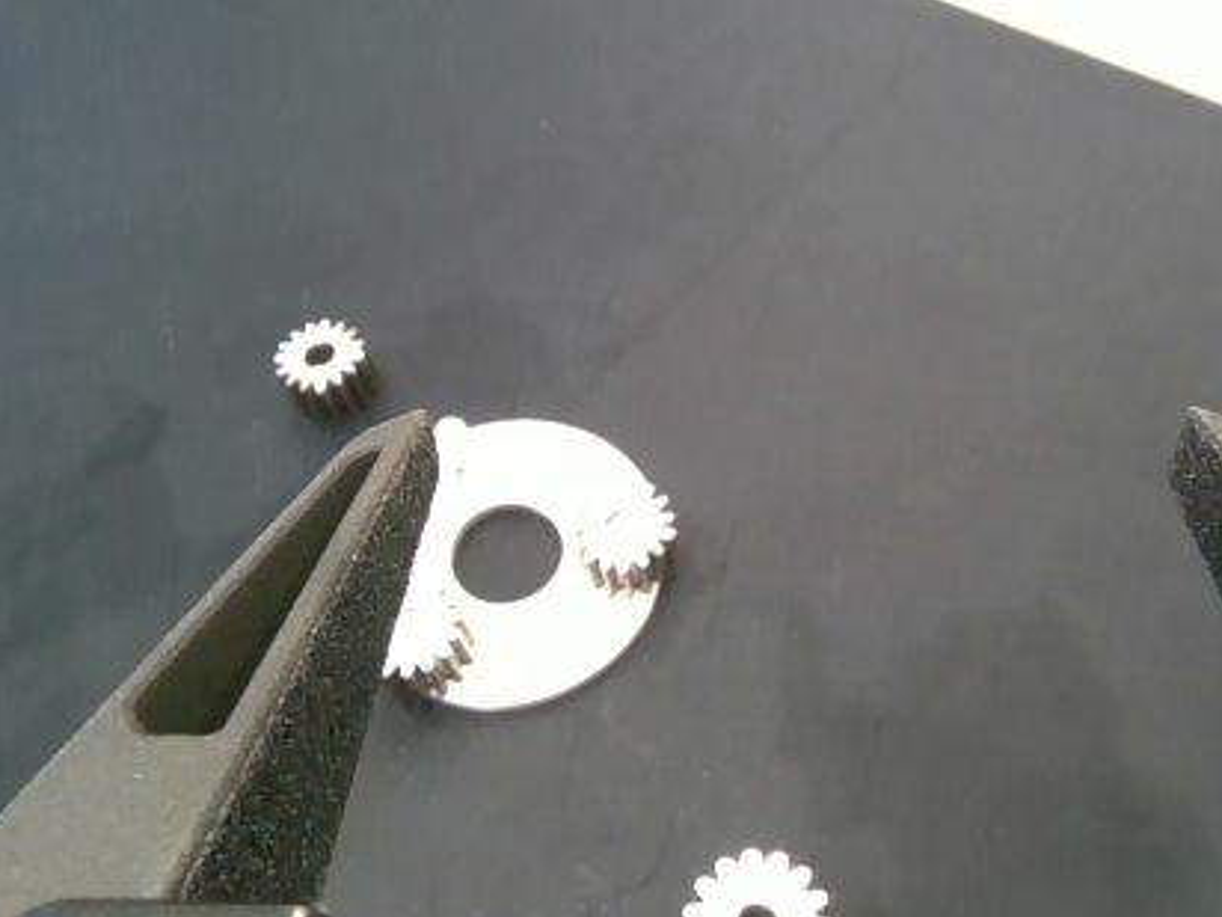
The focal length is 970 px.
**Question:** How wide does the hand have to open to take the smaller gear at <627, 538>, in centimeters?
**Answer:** About 4.0 cm

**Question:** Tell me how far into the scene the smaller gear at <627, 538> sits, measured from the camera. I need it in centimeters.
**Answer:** About 40.6 cm

